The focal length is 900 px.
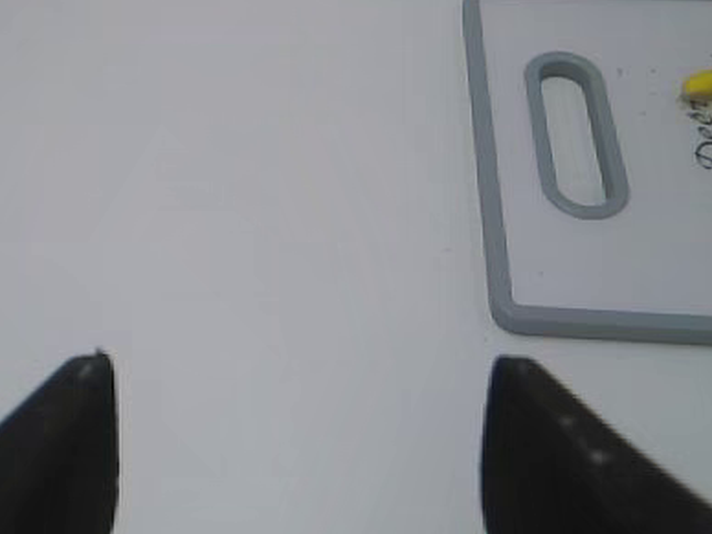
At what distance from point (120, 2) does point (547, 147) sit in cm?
25.4

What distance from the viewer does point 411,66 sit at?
0.480 m

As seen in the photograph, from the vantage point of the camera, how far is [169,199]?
16.56 inches

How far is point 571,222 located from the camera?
41.8 cm

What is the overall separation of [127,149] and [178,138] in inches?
1.03

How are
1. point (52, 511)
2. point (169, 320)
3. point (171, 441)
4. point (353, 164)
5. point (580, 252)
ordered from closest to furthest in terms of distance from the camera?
point (52, 511) → point (171, 441) → point (169, 320) → point (580, 252) → point (353, 164)

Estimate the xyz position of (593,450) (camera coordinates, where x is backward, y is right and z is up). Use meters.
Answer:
(-0.101, 0.025, -0.019)

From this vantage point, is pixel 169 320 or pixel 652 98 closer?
pixel 169 320

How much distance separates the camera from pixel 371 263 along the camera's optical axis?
40.5 centimetres

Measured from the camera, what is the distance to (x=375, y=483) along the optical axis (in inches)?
13.71

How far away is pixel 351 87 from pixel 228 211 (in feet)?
0.338

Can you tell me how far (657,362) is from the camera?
38.7cm

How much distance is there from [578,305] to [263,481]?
0.151 meters

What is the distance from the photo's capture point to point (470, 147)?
0.448 metres

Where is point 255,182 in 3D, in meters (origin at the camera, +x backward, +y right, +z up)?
(-0.429, -0.048, 0.040)

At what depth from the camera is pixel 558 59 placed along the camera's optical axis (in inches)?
18.83

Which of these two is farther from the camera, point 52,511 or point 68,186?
point 68,186

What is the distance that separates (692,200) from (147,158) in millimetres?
257

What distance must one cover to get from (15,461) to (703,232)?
14.89 inches

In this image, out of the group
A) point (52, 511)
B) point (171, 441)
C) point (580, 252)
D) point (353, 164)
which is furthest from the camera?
point (353, 164)

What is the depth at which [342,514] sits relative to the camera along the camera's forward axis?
0.341 meters

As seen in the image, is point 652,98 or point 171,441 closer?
point 171,441

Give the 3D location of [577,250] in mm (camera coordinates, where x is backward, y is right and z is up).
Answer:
(-409, 97, 8)
